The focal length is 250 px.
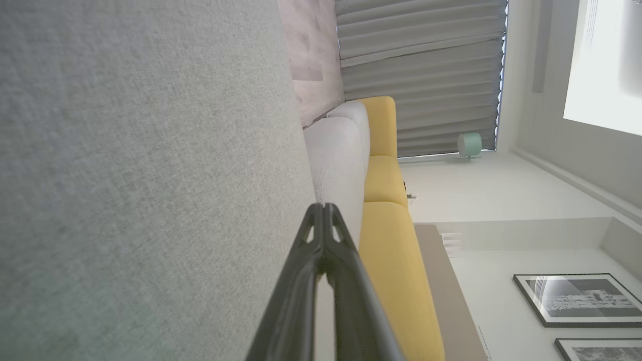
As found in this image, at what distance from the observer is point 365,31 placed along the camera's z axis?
3120 mm

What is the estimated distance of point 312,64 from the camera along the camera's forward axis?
73.95 inches

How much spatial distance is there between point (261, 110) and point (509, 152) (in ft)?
13.153

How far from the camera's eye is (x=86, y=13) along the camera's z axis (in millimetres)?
97

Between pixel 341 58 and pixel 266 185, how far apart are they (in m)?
3.547

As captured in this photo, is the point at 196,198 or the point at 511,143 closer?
the point at 196,198

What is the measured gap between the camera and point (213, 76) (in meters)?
0.175

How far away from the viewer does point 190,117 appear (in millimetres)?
151

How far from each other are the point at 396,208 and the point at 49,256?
1685mm

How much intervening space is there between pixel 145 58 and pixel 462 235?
7.290ft

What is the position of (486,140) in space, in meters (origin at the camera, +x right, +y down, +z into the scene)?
(2.313, -0.705, 3.380)

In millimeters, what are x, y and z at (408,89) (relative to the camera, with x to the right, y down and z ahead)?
(1179, -1371, 3302)

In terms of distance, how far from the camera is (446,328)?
1.120m

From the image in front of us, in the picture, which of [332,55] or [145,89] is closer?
[145,89]

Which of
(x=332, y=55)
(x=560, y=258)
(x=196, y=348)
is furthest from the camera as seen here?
(x=332, y=55)

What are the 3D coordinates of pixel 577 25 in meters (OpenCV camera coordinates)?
(2.393, -1.547, 2.105)

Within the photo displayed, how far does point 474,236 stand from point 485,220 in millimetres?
150

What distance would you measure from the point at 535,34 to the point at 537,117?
956 mm

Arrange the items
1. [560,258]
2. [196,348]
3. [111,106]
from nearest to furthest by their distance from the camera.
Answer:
[111,106], [196,348], [560,258]

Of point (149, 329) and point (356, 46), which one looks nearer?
point (149, 329)

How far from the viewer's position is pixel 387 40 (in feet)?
10.219

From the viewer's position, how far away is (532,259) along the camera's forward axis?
1.780 metres

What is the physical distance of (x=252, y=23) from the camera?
0.239m
